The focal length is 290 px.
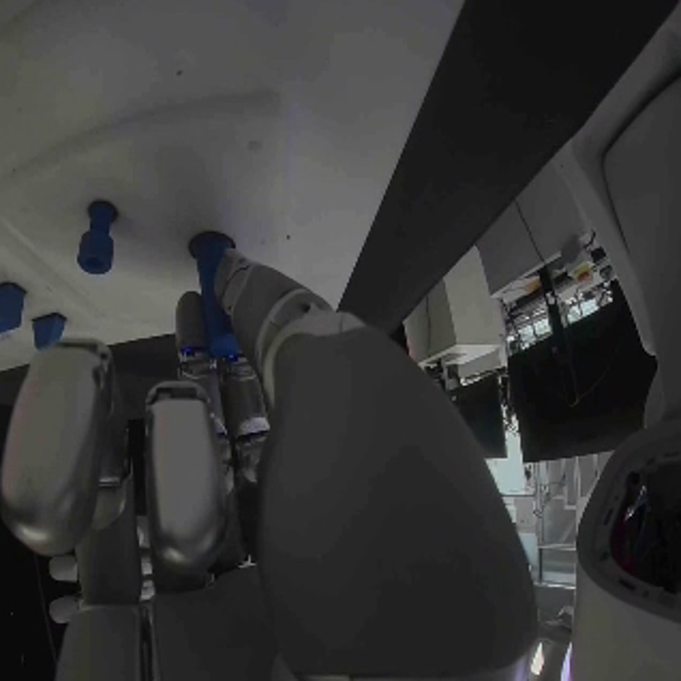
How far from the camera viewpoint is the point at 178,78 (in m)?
0.07

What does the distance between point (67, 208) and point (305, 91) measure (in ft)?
0.32

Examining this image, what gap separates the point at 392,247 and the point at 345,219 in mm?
47

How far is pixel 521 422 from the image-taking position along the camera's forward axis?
1085 millimetres

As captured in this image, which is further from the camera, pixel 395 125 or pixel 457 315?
pixel 457 315

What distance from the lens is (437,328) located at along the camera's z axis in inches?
62.53

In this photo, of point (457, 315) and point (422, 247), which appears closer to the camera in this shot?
point (422, 247)

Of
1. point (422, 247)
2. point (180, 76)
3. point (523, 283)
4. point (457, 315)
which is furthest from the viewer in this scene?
point (457, 315)

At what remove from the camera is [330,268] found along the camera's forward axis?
189mm

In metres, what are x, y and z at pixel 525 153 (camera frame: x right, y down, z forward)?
(0.095, -0.078, 0.124)

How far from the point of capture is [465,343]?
1509 millimetres

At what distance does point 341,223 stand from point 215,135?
8.0 cm

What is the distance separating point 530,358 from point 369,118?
48.94 inches

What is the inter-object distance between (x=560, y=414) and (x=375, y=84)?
1205 millimetres

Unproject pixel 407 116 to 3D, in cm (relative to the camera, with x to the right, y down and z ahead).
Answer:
(2.7, -6.9, 10.0)

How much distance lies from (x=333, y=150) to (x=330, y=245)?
5.9cm

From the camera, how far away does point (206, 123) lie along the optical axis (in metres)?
0.08

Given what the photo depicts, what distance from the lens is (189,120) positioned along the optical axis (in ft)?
0.25

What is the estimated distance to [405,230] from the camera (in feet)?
0.56

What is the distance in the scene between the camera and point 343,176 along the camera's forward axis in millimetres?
122

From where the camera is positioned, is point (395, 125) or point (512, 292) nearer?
point (395, 125)

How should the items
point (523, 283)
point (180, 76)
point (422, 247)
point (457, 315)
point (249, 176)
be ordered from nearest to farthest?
point (180, 76) → point (249, 176) → point (422, 247) → point (523, 283) → point (457, 315)

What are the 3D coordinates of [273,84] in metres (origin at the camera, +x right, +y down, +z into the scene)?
(-0.019, -0.065, 0.078)
